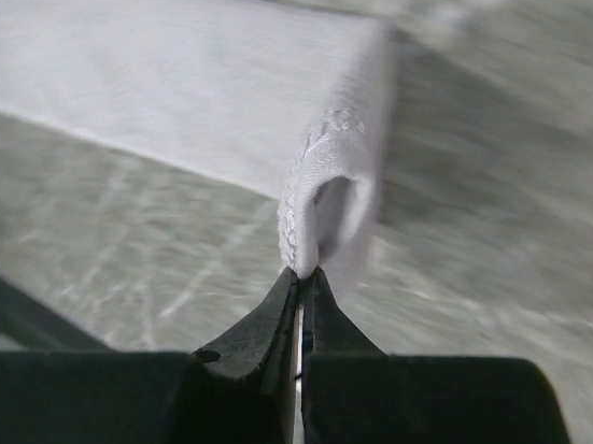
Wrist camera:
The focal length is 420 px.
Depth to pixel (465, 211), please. About 9.2 inches.
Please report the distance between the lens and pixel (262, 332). About 3.5 inches.
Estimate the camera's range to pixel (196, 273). About 14.3 inches.
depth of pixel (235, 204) About 12.1 inches.
